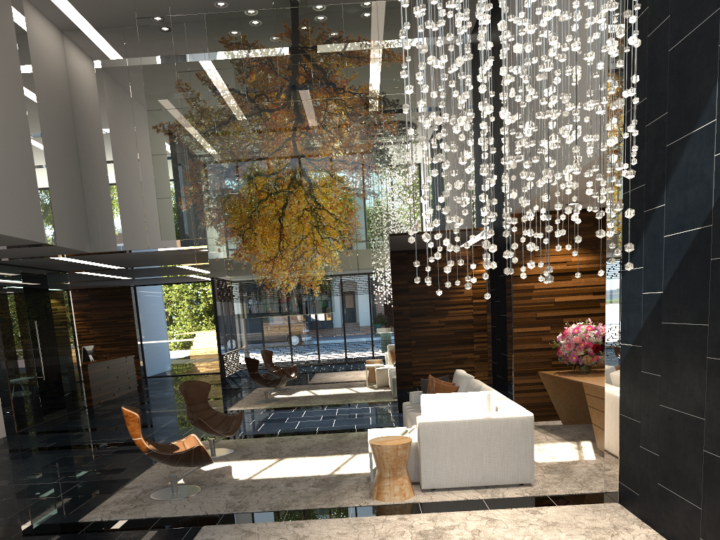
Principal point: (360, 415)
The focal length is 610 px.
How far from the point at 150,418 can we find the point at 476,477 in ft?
23.5

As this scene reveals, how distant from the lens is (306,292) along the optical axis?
8.56 metres

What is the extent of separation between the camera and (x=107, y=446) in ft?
28.0

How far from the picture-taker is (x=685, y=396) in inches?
150

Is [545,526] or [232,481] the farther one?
[232,481]

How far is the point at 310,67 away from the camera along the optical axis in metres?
8.05

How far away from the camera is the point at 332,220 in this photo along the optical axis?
8380 millimetres

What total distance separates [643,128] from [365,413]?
6.23 meters

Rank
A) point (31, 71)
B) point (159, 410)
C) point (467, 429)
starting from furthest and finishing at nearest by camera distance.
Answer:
point (159, 410) > point (31, 71) > point (467, 429)

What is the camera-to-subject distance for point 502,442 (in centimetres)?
544

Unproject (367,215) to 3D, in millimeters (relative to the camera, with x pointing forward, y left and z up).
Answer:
(8367, -102, 2762)

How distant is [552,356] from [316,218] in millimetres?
3749

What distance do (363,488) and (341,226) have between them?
4.23 metres

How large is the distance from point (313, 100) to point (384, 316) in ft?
10.4

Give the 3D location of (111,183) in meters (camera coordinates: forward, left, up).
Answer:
(9.20, 3.77, 3.53)

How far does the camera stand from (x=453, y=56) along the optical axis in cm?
886

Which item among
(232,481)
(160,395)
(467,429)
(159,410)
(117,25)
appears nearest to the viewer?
(467,429)

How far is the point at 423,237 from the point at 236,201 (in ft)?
19.3

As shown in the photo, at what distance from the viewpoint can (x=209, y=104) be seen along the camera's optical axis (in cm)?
814

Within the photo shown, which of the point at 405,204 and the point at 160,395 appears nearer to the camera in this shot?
the point at 405,204

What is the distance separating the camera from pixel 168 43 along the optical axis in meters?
8.86

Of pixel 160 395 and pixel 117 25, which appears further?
pixel 160 395

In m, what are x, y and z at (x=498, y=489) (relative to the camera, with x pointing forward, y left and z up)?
(5.51, -1.26, -0.67)
